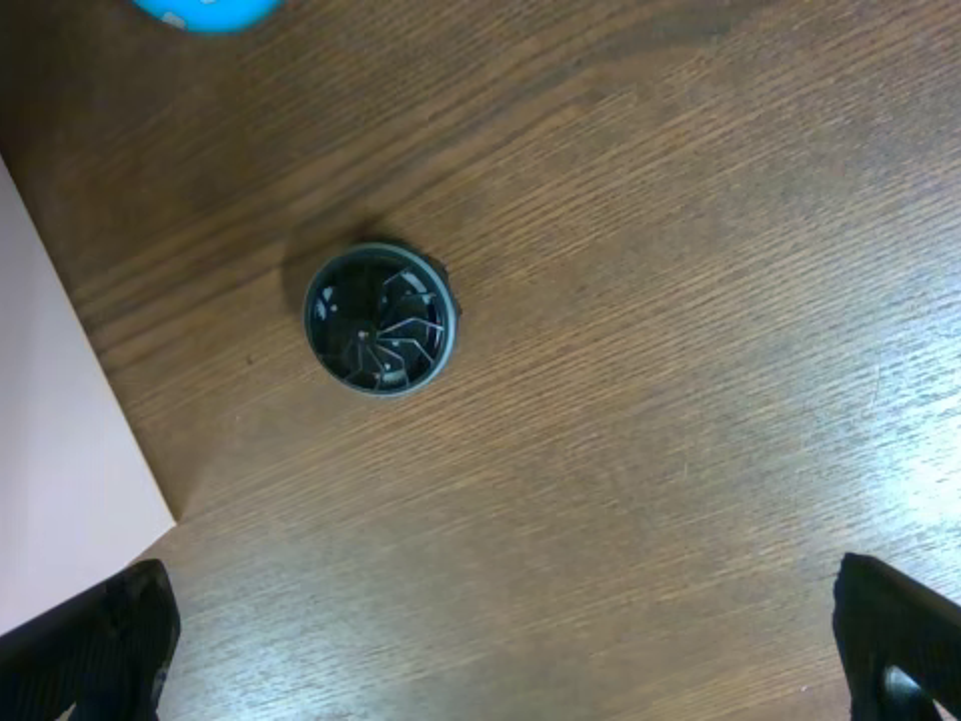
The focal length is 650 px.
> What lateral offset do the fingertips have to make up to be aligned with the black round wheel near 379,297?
Left 3.6 cm.
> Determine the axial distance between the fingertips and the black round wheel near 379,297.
13.2 cm.
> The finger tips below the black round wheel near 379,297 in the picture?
Yes.
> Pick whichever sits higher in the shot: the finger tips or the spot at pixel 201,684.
The finger tips.
